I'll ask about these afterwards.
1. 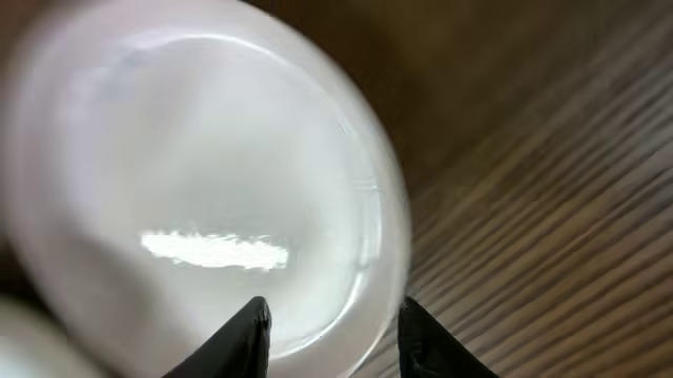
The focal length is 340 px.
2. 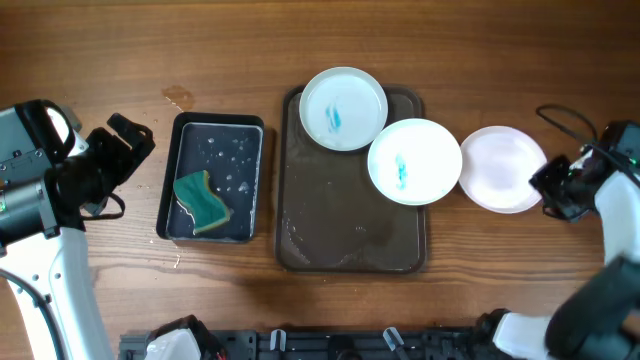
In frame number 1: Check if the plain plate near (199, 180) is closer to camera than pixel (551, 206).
No

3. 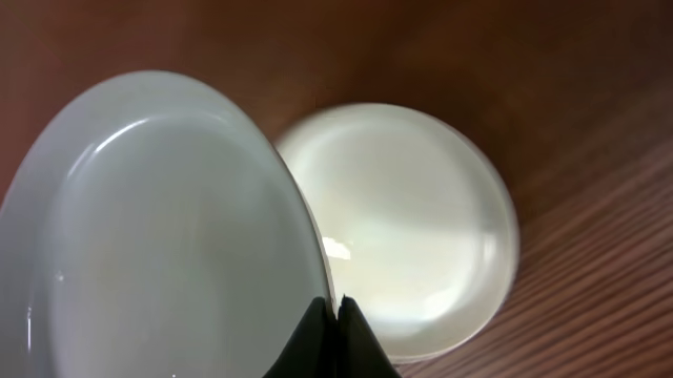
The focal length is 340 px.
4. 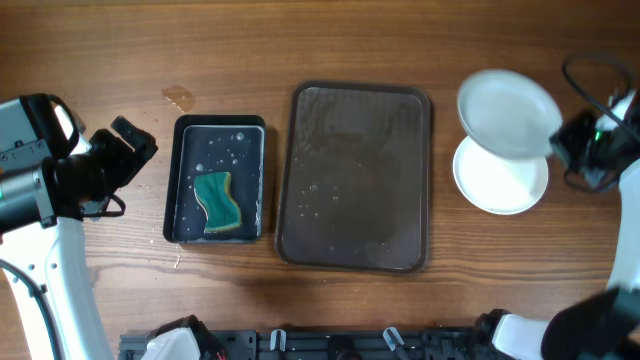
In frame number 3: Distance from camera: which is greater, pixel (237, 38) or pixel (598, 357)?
Pixel (237, 38)

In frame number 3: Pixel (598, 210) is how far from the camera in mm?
202 mm

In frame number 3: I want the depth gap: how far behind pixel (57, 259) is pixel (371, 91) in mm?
101 mm

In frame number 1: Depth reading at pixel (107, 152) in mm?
170 mm

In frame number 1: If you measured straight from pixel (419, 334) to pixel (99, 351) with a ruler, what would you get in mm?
218 mm

